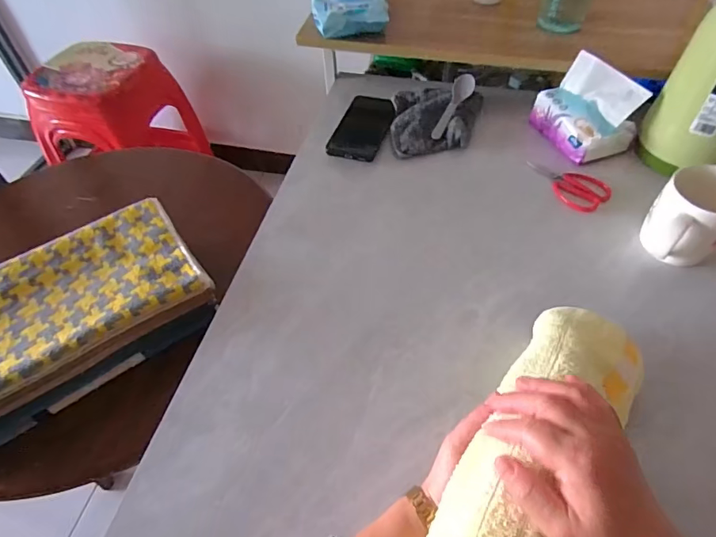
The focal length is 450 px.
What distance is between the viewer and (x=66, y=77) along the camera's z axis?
3.732 feet

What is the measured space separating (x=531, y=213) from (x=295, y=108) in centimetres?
110.7

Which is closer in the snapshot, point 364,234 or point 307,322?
point 307,322

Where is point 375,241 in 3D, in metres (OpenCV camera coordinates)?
(0.022, -0.036, 0.594)

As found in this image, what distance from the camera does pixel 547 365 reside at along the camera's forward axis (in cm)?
37.9

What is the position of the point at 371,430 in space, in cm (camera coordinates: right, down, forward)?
(1.4, 15.8, 44.3)

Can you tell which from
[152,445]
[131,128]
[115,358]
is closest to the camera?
[152,445]

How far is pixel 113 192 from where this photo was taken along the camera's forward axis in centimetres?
74.9

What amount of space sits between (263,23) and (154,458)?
53.73 inches

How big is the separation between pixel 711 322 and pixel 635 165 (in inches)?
10.02

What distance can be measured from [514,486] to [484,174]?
0.463 meters

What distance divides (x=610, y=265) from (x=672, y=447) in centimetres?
21.7

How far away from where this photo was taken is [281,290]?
54.1cm

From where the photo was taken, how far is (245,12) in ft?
4.569

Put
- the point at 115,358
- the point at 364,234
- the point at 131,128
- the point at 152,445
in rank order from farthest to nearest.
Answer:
1. the point at 131,128
2. the point at 364,234
3. the point at 115,358
4. the point at 152,445

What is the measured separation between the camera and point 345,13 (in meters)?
0.706

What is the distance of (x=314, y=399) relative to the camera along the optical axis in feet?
1.520

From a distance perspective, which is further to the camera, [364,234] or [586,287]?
[364,234]

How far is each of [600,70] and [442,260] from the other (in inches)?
14.07

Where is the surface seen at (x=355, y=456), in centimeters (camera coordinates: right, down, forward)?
(-0.3, 17.8, 42.9)

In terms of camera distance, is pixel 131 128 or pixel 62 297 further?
pixel 131 128

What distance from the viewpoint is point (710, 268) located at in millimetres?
553

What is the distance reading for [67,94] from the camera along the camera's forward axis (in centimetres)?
110.2
